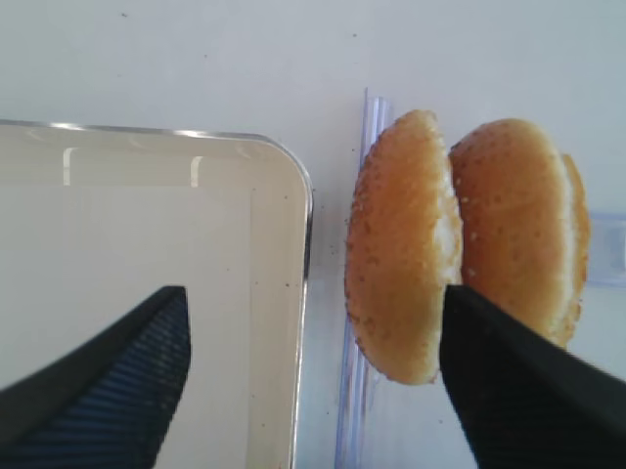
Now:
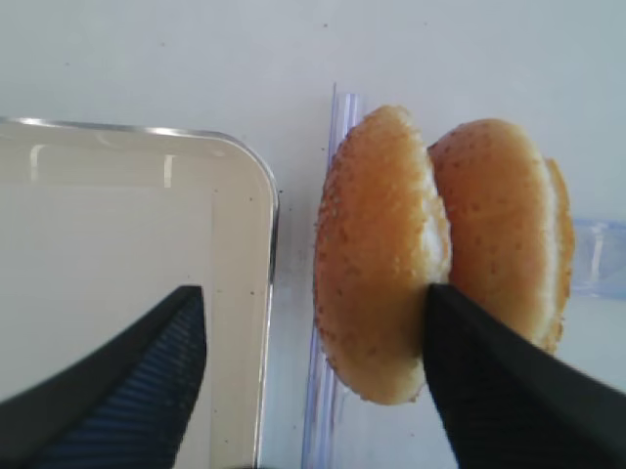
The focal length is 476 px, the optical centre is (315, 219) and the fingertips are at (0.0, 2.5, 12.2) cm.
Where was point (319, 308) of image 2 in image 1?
[347, 294]
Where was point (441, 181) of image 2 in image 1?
[464, 176]
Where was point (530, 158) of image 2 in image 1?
[547, 154]
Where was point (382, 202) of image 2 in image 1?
[402, 199]
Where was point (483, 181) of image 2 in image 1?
[504, 175]
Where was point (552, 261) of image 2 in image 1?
[569, 247]
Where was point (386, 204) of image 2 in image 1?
[405, 201]
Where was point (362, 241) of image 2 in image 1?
[382, 234]
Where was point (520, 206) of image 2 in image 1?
[539, 198]
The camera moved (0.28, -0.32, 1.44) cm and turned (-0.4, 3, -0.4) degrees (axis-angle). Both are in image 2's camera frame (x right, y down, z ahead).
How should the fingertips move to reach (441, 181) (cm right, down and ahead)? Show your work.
In image 1: (464, 176)
Lens distortion: small
Corrected for the turn = (464, 176) rotated by (0.4, -3, 0.4) degrees = (437, 174)
Disparity in y = 174 − 181 = -7 px, too small to triangulate
Estimated depth ≈ 14.2 cm
Right of the camera = (x − centre x) × depth ÷ focal length = (441 − 315) × 14.2 ÷ 476 = 3.8 cm
Down from the camera = (y − centre y) × depth ÷ focal length = (181 − 219) × 14.2 ÷ 476 = -1.1 cm
From the fingertips = (right, down, depth) − fingertips = (3.8, -1.1, 14.2) − (0.0, 2.5, 12.2) = (3.8, -3.6, 2.0) cm
Is that point where the fingertips would close? no
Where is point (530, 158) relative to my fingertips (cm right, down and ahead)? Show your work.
In image 1: (547, 154)
Lens distortion: small
Corrected for the turn = (547, 154) rotated by (0.4, -3, 0.4) degrees = (518, 154)
Disparity in x = 518 − 530 = -12 px
Pixels from centre = 518 − 315 = 203 px
Depth = (focal length × move right − pixels from centre × move ahead) ÷ disparity = (476 × 0.28 − 203 × 1.44) ÷ (-12) = (133.28 − 292.32) ÷ (-12) = -159.04 ÷ (-12) = 13.3 cm
Right of the camera = (x − centre x) × depth ÷ focal length = (530 − 315) × 13.3 ÷ 476 = 6.0 cm
Down from the camera = (y − centre y) × depth ÷ focal length = (158 − 219) × 13.3 ÷ 476 = -1.7 cm
From the fingertips = (right, down, depth) − fingertips = (6.0, -1.7, 13.3) − (0.0, 2.5, 12.2) = (6.0, -4.2, 1.1) cm
Is that point where the fingertips would close? no
